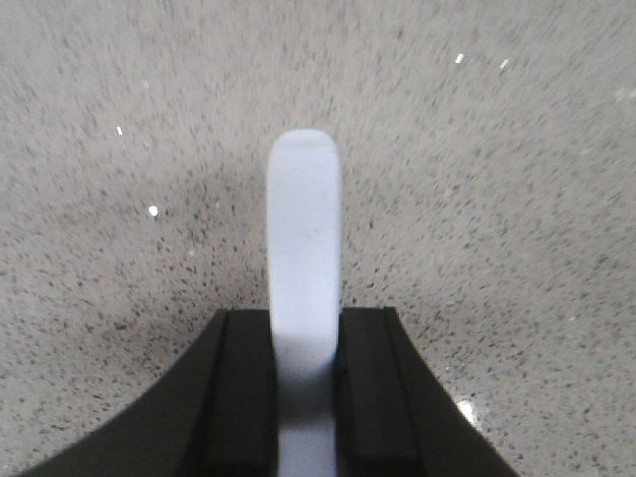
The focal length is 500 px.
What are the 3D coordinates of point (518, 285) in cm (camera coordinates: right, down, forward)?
(10.2, 2.4, 26.2)

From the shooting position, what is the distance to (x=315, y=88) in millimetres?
275

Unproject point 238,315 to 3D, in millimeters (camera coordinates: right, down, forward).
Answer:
(-18, 17, 111)

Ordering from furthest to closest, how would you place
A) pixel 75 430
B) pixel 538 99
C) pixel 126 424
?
pixel 538 99
pixel 75 430
pixel 126 424

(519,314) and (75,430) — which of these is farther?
(519,314)

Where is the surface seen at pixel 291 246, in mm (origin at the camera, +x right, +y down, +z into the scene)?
(-5, 2, 95)

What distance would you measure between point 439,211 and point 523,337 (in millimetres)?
75

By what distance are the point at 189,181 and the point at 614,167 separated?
0.747ft

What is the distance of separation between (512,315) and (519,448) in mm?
62

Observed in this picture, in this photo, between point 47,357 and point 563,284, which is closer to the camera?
point 47,357

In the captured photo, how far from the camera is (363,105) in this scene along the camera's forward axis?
275mm

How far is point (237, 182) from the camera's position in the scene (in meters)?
0.26

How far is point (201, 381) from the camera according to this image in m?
0.08

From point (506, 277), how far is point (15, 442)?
249 mm

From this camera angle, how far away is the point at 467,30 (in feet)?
0.94

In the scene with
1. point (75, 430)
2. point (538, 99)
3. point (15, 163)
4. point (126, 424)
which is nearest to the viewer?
point (126, 424)

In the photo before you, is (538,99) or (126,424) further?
(538,99)

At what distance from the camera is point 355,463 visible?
75 mm

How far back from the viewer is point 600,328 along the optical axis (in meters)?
0.26

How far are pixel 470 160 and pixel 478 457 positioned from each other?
22.1 cm

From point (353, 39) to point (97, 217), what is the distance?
169 mm

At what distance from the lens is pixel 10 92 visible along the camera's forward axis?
0.26 m

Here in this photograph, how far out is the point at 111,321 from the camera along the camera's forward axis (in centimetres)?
24.6
